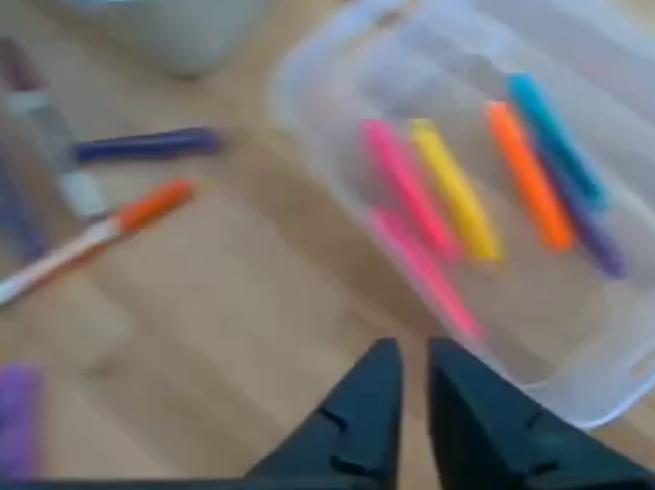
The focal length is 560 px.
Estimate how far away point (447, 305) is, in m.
0.285
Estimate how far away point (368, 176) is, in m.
0.309
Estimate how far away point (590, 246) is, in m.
0.293
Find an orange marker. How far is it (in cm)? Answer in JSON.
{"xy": [532, 179], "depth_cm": 29.2}
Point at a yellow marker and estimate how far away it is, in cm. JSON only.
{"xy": [454, 188], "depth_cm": 29.3}
